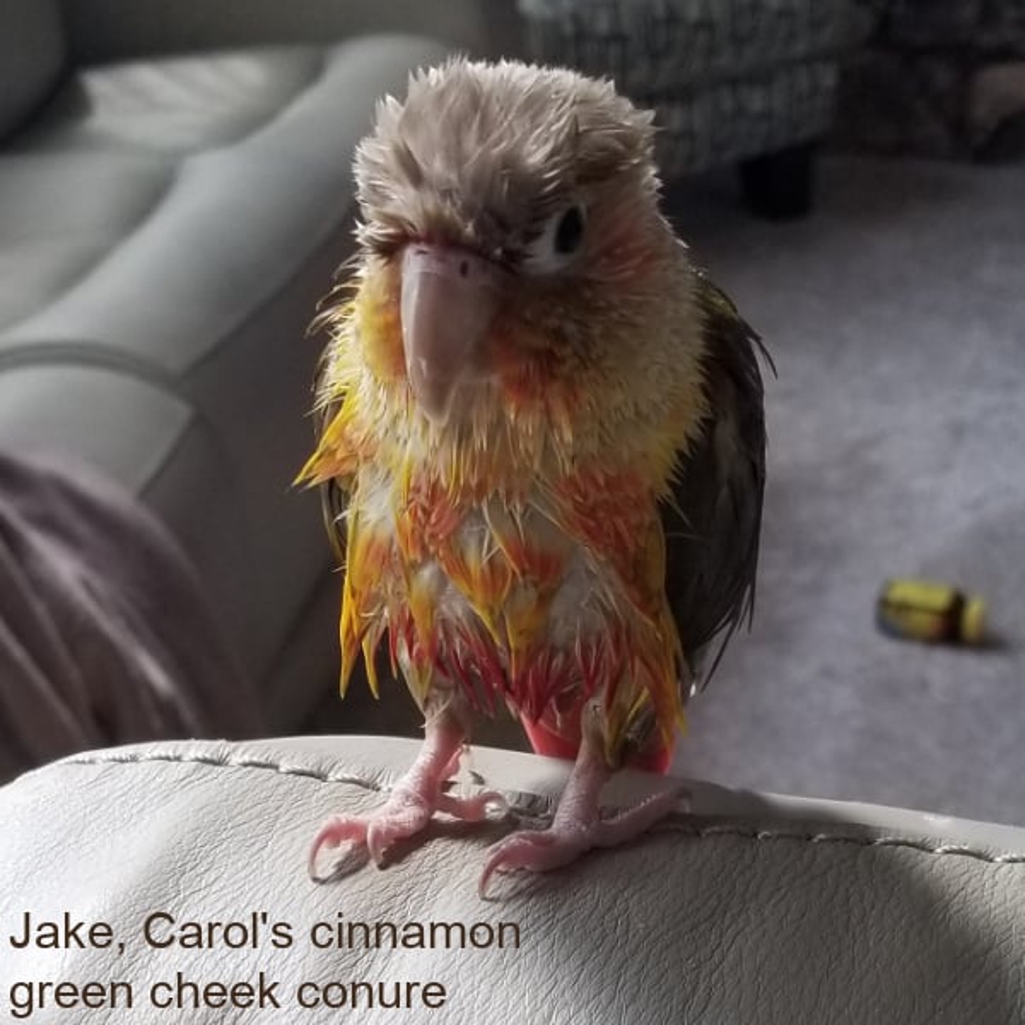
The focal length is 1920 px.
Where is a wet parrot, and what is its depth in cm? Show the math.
Location: (532, 448)
Edge pixels: (511, 65), (552, 865)
Apparent span = √((552 - 511)² + (865 - 65)²) = 801 px
Actual span ≈ 15.0 cm
Distance = focal length · actual span / apparent span = 1920 · 15.0 / 801 = 36.0 cm
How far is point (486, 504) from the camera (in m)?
0.361
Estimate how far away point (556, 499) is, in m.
0.357
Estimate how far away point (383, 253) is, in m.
0.349
